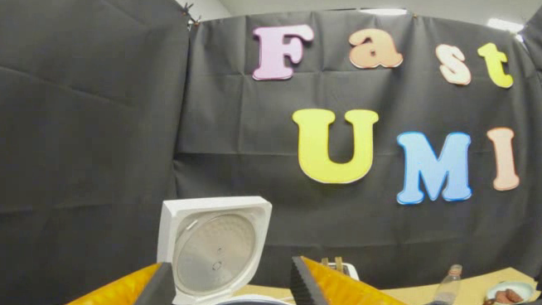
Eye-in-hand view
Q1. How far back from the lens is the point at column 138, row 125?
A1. 0.94 metres

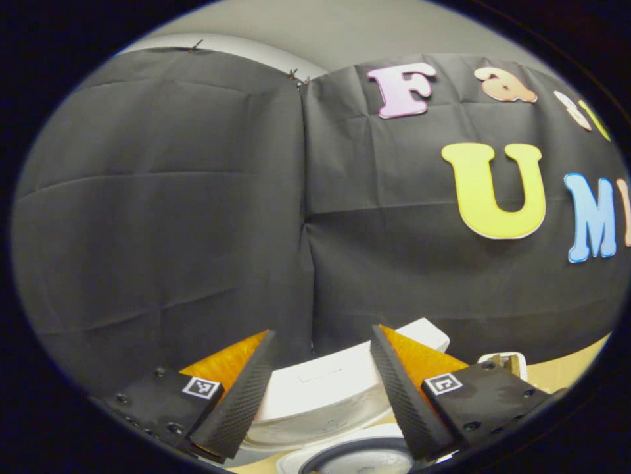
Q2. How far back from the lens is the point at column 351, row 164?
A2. 0.73 metres

